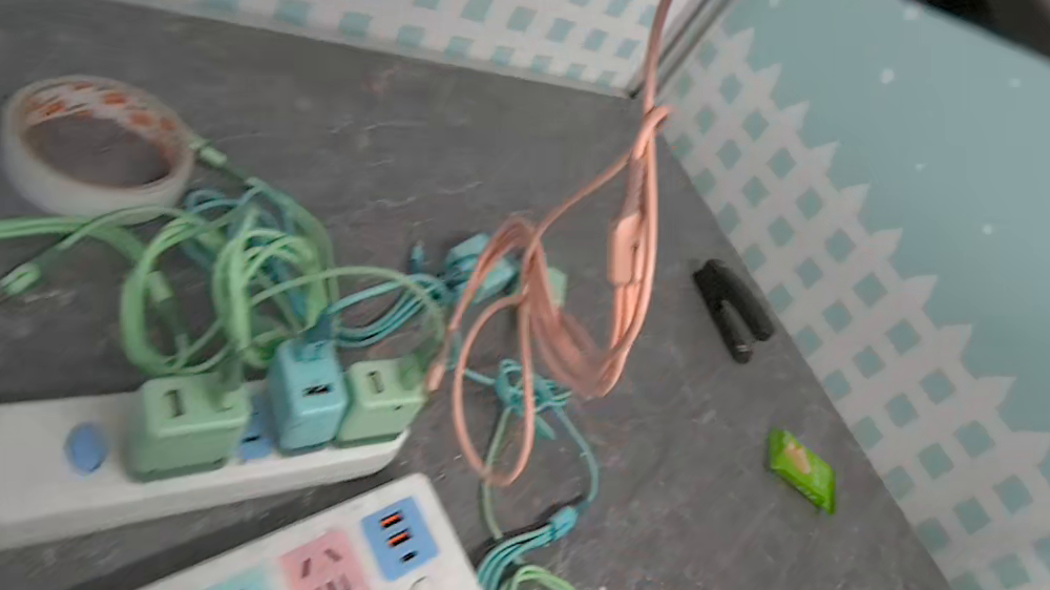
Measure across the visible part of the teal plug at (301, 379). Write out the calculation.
Physical size ≈ 5.0 cm
Opposite edges: (291, 340), (320, 444)
Size in pixels = √((320 − 291)² + (444 − 340)²) = 108 px
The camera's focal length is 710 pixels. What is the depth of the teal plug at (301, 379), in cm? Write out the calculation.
Depth = focal length × physical size / size in pixels = 710 × 5.0 / 108 = 32.9 cm
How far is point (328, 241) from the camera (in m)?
0.483
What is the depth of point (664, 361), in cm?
64.0
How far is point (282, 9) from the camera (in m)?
0.622
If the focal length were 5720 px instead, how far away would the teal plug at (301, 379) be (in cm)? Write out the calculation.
Depth = focal length × physical size / size in pixels = 5720 × 5.0 / 108 = 264.8 cm
